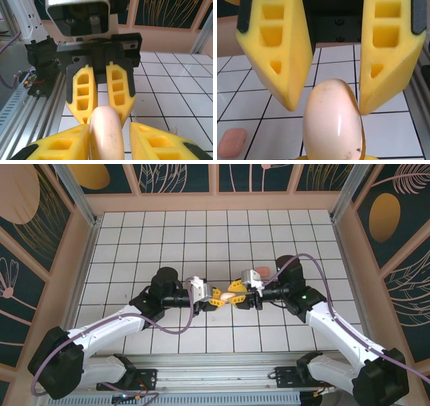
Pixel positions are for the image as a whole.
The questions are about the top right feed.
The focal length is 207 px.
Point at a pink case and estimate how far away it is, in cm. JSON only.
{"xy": [232, 143], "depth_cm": 36.7}
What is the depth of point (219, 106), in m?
0.482
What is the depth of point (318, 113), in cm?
7.2
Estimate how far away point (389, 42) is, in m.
0.092
